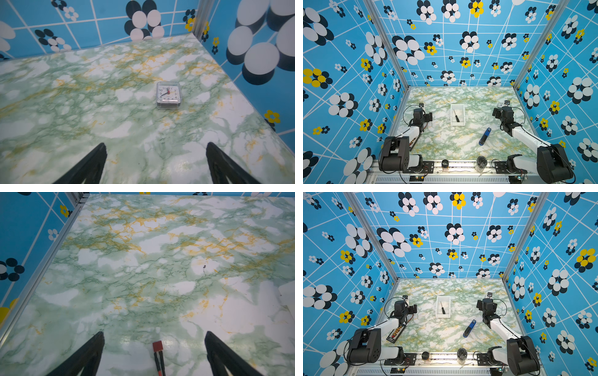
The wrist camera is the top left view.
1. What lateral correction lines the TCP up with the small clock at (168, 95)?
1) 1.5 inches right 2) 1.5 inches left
1
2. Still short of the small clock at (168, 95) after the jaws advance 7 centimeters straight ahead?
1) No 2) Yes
2
